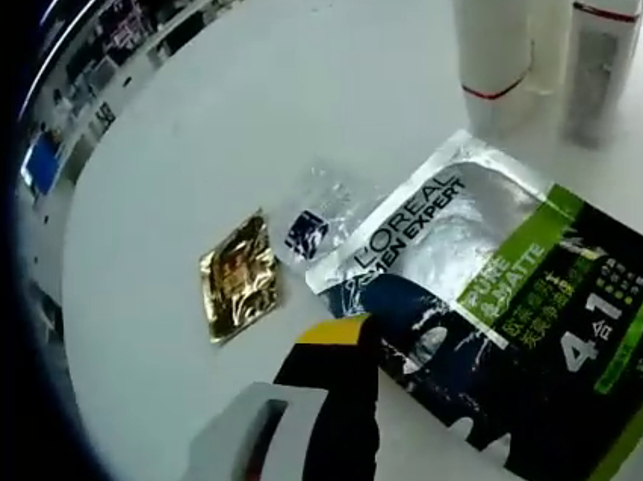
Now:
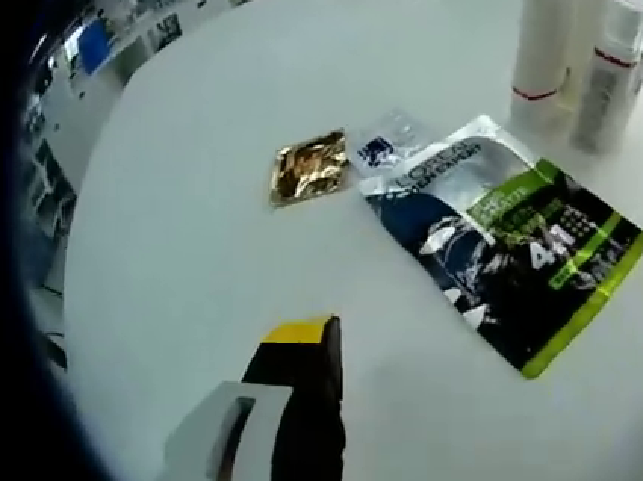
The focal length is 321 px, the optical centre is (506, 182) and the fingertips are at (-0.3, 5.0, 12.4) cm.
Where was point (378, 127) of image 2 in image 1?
[301, 194]
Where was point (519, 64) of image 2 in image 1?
[464, 51]
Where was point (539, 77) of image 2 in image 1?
[496, 64]
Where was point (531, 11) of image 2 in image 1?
out of view
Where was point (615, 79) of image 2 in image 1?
[616, 44]
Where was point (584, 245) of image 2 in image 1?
[635, 316]
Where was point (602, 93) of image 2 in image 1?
[599, 66]
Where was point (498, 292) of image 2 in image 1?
[525, 417]
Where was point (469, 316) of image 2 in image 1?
[491, 452]
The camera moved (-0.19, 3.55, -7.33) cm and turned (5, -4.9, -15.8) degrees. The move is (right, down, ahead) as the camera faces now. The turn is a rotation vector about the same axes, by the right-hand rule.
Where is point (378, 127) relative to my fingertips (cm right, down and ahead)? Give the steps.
Same point in image 1: (301, 194)
Lens distortion: noticeable, but triangulation still works here
Without the rotation = (301, 194) rotated by (-5, 4.9, 15.8) degrees = (338, 171)
Parallax in y = 171 − 127 = 44 px
Pixels from centre = 171 − 182 = -11 px
Depth = (focal length × move down − pixels from centre × move ahead) / parallax = (321 × 3.55 − (-11) × (-7.33)) / 44 = (1139.55 − 80.63) / 44 = 1058.92 / 44 = 24.1 cm
Right of the camera ≈ -10.4 cm
Down from the camera ≈ -4.5 cm
Offset = (right, down, depth) − fingertips = (-10.4, -4.5, 24.1) − (-0.3, 5.0, 12.4) = (-10.1, -9.5, 11.7) cm
Between the fingers? no
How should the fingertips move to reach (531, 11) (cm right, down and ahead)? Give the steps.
Same point in image 1: out of view, so can't triangulate
Depth by eye ≈ 18.4 cm
Right of the camera ≈ 1.6 cm
Down from the camera ≈ -11.0 cm
Offset = (right, down, depth) − fingertips = (1.6, -11.0, 18.4) − (-0.3, 5.0, 12.4) = (1.9, -16.0, 6.0) cm
Between the fingers? no
